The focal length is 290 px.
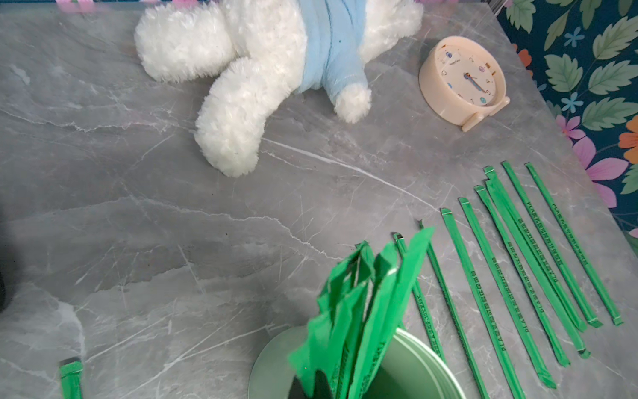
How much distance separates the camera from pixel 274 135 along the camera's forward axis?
34.8cm

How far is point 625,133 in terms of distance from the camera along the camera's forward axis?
1.638 ft

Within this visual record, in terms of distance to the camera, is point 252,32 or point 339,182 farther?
point 339,182

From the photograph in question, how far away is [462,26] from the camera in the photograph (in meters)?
0.550

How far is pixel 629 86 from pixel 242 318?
674 millimetres

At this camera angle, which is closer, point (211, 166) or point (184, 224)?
point (184, 224)

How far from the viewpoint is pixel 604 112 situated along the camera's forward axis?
1.699 ft

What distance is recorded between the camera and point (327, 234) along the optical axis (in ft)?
1.046

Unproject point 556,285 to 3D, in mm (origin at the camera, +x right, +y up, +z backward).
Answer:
(318, -109, -381)

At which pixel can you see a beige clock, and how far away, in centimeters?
(464, 81), 43.9 centimeters

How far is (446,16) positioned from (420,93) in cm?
20.0

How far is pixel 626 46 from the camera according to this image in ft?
1.588

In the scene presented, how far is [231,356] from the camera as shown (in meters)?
0.249

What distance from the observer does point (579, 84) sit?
0.542 meters

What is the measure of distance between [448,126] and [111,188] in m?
0.434

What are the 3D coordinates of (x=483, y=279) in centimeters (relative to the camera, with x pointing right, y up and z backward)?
(20.4, -9.4, -35.2)

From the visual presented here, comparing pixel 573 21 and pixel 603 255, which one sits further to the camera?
pixel 573 21

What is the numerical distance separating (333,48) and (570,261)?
1.390 ft
